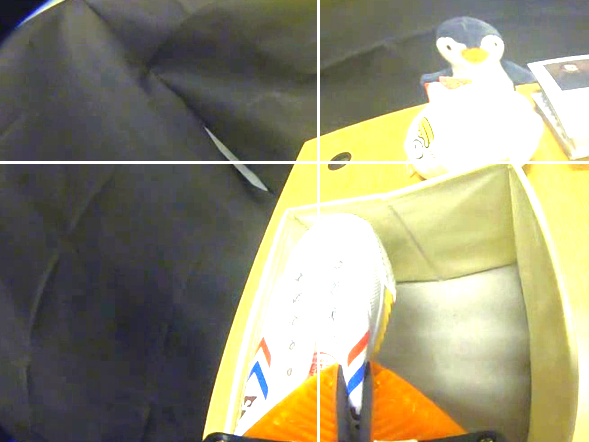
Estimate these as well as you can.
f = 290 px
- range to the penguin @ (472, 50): 11.8 in
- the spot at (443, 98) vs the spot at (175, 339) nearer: the spot at (443, 98)
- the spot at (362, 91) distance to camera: 27.4 in
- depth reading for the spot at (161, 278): 30.5 in
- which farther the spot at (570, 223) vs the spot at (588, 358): the spot at (570, 223)
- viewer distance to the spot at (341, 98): 29.0 in
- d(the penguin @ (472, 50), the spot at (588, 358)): 18.4 in
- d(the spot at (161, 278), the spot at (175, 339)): 8.2 in
